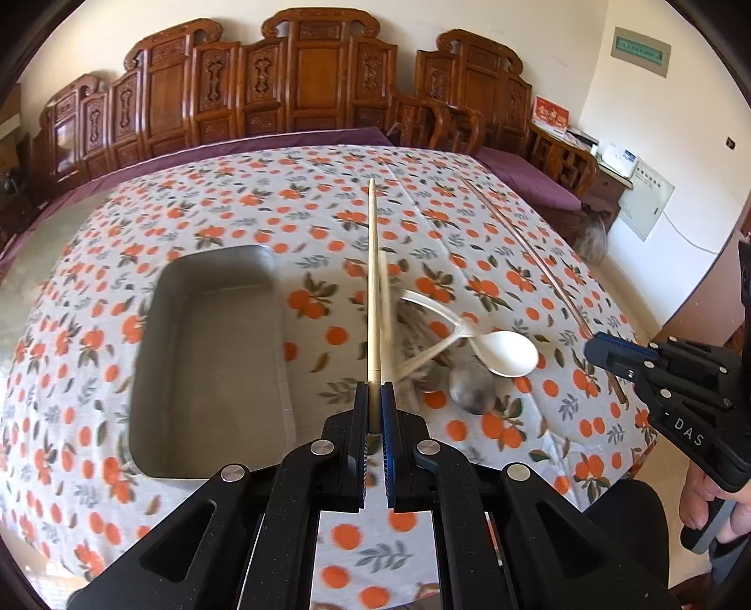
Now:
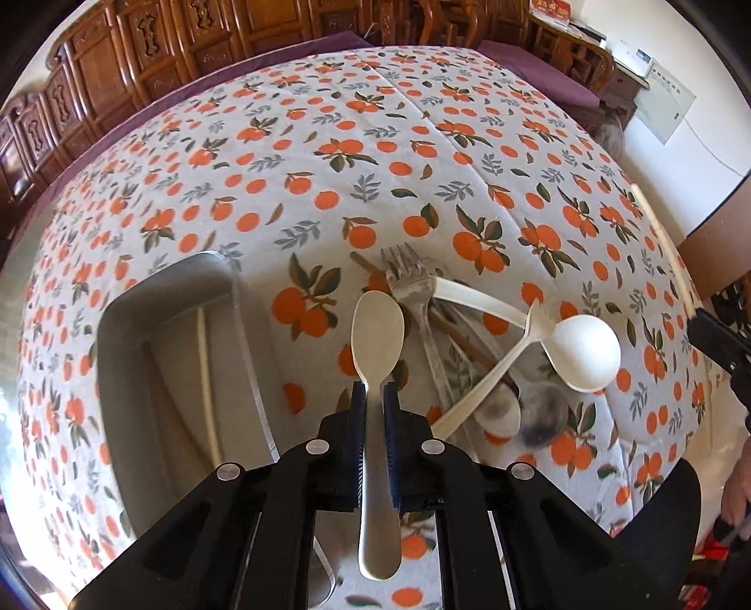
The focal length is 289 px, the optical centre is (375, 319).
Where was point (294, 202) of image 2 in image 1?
[314, 243]
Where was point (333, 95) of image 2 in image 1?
[353, 180]
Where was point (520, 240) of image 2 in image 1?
[466, 287]
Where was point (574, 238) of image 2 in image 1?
[511, 291]
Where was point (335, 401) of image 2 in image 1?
[317, 358]
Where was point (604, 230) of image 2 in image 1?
[542, 289]
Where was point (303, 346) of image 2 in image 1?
[303, 322]
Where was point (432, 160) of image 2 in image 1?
[413, 233]
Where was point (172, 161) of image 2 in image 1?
[226, 196]
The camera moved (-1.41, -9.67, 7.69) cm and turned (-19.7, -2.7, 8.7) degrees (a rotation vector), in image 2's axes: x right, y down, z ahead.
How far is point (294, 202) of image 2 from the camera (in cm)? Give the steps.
Same point in image 1: (314, 243)
Lens distortion: too large to triangulate
Depth ≈ 22.7 cm
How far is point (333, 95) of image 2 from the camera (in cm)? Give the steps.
Same point in image 1: (353, 180)
Lens distortion: too large to triangulate
Depth ≈ 29.7 cm
